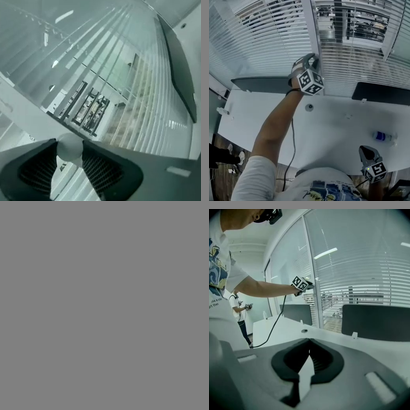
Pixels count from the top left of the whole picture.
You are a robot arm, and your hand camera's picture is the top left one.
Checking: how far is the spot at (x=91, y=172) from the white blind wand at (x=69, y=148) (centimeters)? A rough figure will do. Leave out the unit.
3

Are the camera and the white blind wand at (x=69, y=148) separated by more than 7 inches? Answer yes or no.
no

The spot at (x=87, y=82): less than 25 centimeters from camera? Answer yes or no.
yes

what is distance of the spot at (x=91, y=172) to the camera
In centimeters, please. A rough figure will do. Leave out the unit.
8

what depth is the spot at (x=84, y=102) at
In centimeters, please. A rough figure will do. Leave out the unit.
16

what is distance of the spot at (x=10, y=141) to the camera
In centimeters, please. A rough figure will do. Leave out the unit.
8

